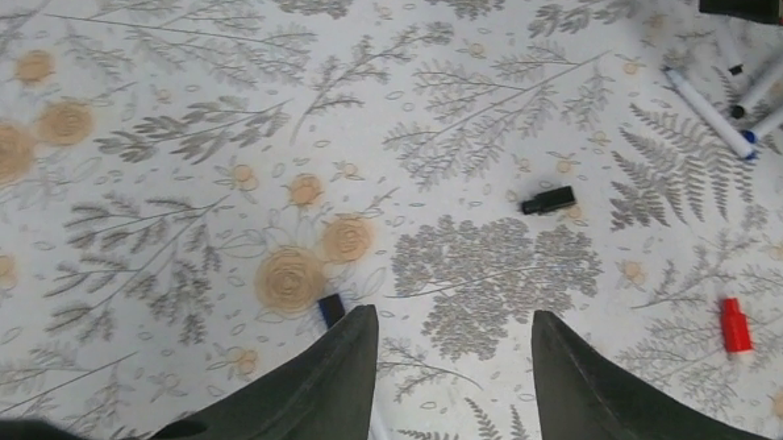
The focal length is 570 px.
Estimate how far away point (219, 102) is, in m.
0.343
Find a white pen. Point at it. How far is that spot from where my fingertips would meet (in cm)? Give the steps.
Where the fingertips would meet: pixel (457, 318), depth ≈ 14.9 cm
White pen: pixel (736, 141), depth ≈ 38.4 cm
Forward = object depth − fingertip depth = 38.4 − 14.9 = 23.5 cm
Right of the fingertips ≈ 18.7 cm
Down from the fingertips ≈ -9.1 cm
Straight-line distance = √(forward² + right² + down²) = √(23.5² + 18.7² + (-9.1)²) = 31.4 cm
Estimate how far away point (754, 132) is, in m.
0.387
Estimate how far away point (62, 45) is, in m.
0.335
